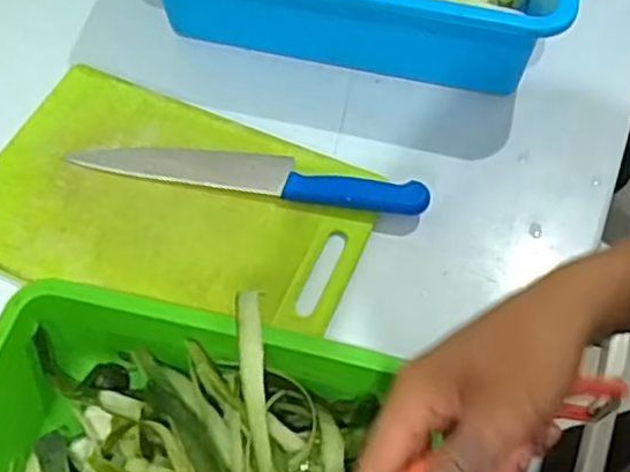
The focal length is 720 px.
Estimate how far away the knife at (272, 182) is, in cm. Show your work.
Edges: (81, 150), (429, 203)
Real span across the view ≈ 30.4 cm
Span in pixels = √((429 − 81)² + (203 − 150)²) = 352 px
Depth = focal length × real span ÷ span in pixels = 720 × 30.4 ÷ 352 = 62.2 cm
